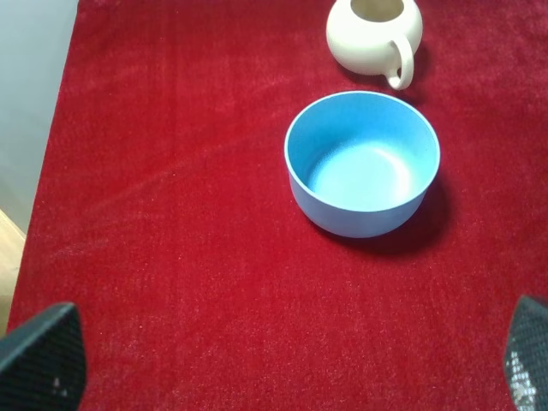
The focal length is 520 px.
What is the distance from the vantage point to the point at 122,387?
1.162 ft

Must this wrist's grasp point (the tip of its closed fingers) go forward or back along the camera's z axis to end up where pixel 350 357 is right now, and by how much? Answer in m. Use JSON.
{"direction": "forward", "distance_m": 0.236}

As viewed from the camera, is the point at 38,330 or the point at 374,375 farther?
the point at 374,375

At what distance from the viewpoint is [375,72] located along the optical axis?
0.479 m

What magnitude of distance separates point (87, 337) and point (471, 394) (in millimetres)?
266

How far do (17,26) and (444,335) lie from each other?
62.1 cm

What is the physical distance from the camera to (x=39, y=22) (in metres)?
0.657

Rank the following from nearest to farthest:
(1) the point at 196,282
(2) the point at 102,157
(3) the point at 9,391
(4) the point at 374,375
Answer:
(3) the point at 9,391 < (4) the point at 374,375 < (1) the point at 196,282 < (2) the point at 102,157

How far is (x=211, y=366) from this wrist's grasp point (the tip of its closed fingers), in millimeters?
253

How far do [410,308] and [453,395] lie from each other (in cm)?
6.3

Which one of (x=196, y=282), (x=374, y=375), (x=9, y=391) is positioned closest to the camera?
(x=9, y=391)

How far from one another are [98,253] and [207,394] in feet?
0.466

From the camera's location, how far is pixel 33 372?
10.1cm

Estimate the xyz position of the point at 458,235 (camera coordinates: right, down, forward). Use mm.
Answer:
(140, 21, 406)

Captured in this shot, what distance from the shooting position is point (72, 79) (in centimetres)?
51.2

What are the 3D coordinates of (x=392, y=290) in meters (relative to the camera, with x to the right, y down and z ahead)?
(0.084, 0.061, 0.384)

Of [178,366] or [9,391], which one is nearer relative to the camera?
[9,391]

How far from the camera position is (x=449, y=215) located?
416 mm

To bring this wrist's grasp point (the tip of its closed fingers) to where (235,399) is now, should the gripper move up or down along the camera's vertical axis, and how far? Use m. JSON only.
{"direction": "down", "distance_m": 0.097}

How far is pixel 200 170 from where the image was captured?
1.470ft

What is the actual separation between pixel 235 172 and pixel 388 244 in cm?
14.2

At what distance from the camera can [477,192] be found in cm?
42.7

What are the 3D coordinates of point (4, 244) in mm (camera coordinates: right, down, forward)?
(-675, 88, 1293)

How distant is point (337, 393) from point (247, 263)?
0.378 feet

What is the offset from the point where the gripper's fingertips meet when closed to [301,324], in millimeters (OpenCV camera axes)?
(13, 53, 249)

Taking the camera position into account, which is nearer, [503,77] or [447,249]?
[447,249]

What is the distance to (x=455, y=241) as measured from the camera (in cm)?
40.4
